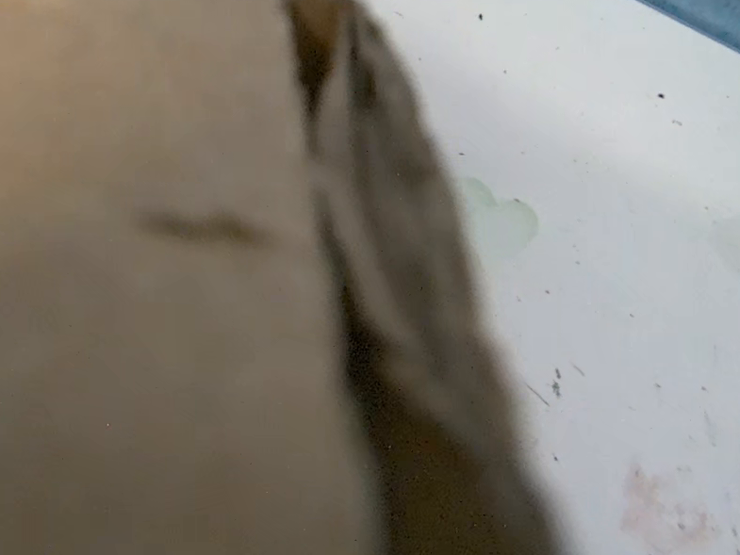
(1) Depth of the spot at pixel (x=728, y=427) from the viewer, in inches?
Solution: 10.2 in
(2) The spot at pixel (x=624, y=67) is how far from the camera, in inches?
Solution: 12.5 in
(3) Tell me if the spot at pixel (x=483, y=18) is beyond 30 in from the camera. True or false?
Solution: false
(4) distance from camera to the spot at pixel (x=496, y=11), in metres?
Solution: 0.305 m
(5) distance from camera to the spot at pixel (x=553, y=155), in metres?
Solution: 0.282 m
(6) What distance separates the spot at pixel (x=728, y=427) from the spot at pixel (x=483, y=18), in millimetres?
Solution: 175 mm
